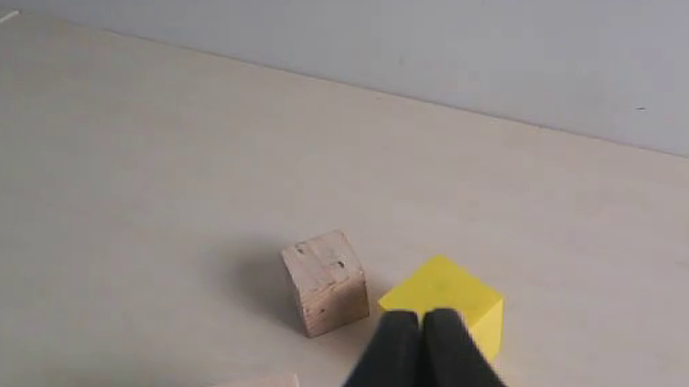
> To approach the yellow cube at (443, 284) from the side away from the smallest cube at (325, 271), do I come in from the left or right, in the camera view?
right
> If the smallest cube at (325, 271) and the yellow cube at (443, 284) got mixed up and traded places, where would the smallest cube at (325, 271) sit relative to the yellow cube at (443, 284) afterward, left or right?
right
